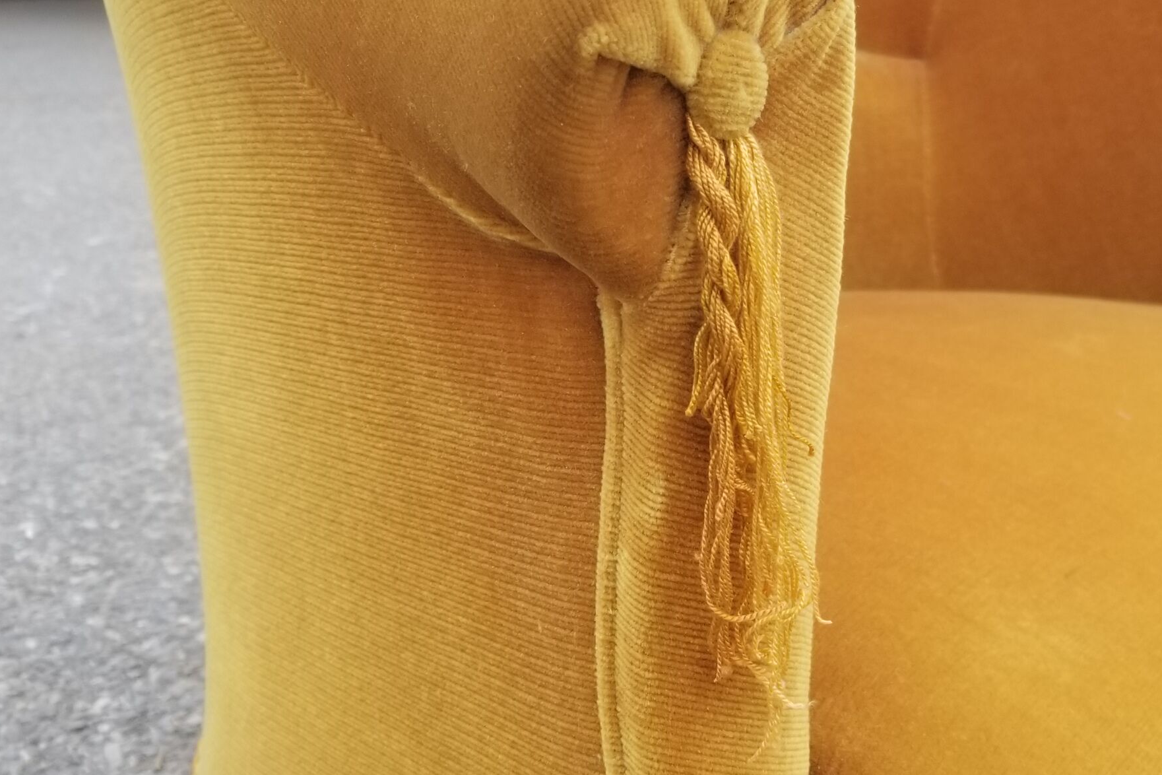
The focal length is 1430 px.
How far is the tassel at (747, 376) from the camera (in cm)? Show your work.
Endpoints: (736, 134), (776, 702)
Actual span ≈ 13.1 cm
Span in the image = sqrt((776 - 736)^2 + (702 - 134)^2) = 569 px
Depth = focal length * actual span / span in the image = 1430 * 13.1 / 569 = 32.9 cm
